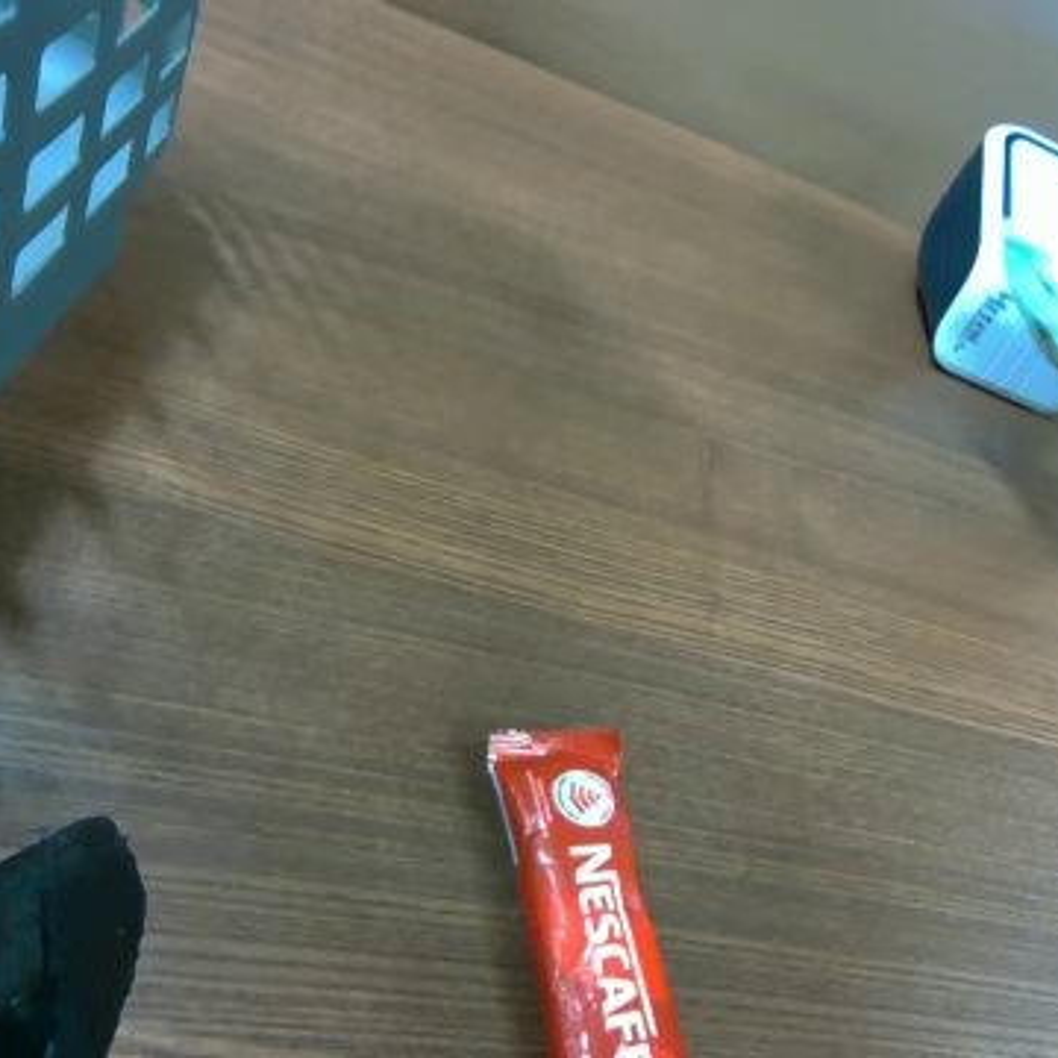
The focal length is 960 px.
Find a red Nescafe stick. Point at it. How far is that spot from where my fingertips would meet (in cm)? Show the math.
Where the fingertips would meet: at (624, 868), depth: about 9.5 cm
Red Nescafe stick: at (609, 1003), depth: about 18.9 cm
Ahead = object depth - fingertip depth = 18.9 - 9.5 = 9.4 cm
Right of the fingertips: about -0.4 cm
Down from the fingertips: about 6.0 cm
Distance = sqrt(ahead^2 + right^2 + down^2) = sqrt(9.4^2 + (-0.4)^2 + 6.0^2) = 11.2 cm
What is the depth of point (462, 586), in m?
0.262
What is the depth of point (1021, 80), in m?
0.537
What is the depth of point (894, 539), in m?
0.359
